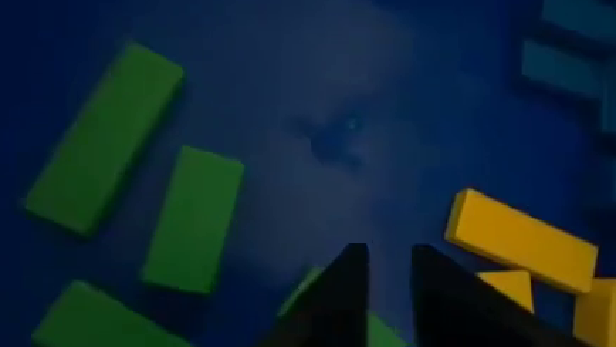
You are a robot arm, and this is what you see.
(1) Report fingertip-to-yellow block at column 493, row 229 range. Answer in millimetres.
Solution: 151 mm
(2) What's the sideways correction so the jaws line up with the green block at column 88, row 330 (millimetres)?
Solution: left by 118 mm
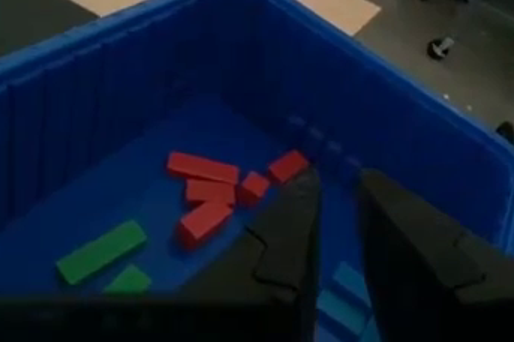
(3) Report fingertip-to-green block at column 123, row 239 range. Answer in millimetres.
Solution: 449 mm
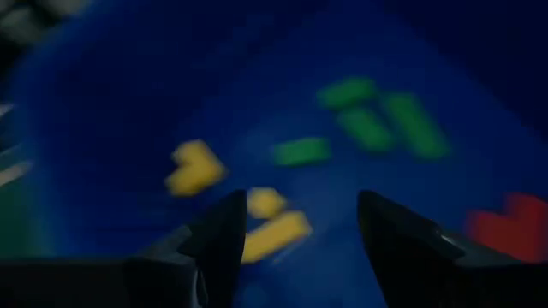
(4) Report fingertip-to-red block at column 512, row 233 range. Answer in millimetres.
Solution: 301 mm
